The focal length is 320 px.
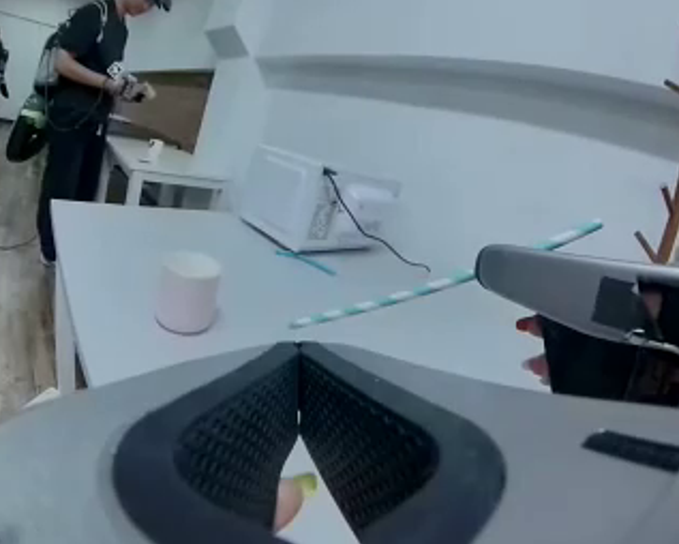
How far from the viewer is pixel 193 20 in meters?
2.125

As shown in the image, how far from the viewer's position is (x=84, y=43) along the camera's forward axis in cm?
100.9

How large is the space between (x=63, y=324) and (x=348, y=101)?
1.440m

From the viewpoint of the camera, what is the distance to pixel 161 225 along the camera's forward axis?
726 mm

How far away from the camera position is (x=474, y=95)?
3.480 feet

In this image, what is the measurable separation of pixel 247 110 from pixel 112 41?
861 mm

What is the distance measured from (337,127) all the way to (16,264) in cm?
196.5

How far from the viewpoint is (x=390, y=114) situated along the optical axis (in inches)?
50.13

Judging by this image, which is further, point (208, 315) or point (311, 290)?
point (311, 290)

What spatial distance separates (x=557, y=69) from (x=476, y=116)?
1.100ft

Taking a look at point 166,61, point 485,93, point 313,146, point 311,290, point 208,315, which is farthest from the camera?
point 166,61

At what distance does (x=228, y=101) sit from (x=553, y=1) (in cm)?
172.4

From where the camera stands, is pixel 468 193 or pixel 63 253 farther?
pixel 468 193

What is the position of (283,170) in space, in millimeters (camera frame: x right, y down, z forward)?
(-148, -271, 827)

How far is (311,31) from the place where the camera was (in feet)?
4.287

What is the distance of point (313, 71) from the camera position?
1491mm

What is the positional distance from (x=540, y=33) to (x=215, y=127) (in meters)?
1.785

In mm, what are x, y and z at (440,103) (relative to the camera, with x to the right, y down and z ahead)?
(416, -640, 1142)

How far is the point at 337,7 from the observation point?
120.9 centimetres

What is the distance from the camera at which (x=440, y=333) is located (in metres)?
0.703

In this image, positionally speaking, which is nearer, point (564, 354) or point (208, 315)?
point (564, 354)

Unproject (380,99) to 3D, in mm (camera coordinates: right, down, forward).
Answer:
(199, -750, 1293)

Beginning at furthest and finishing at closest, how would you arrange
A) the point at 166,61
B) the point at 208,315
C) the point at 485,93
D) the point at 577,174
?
the point at 166,61
the point at 485,93
the point at 577,174
the point at 208,315
